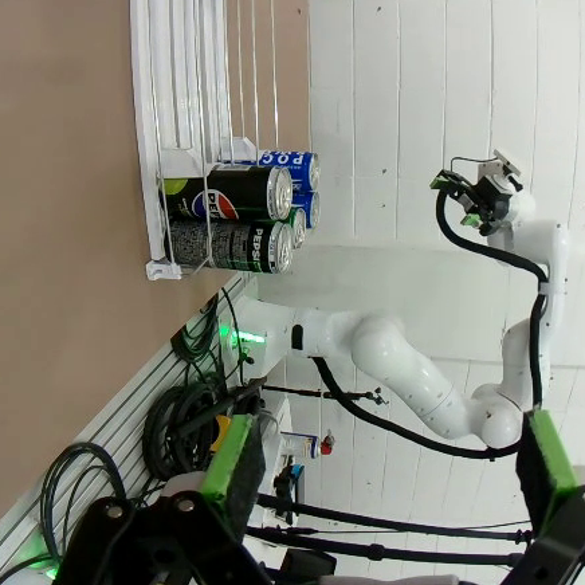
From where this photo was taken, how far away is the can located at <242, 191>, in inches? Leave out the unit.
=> 18.6
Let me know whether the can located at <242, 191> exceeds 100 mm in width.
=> No.
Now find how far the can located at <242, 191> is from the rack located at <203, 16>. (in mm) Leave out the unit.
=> 264
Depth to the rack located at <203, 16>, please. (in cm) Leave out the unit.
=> 54.7
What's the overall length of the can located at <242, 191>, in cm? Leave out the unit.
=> 13.3
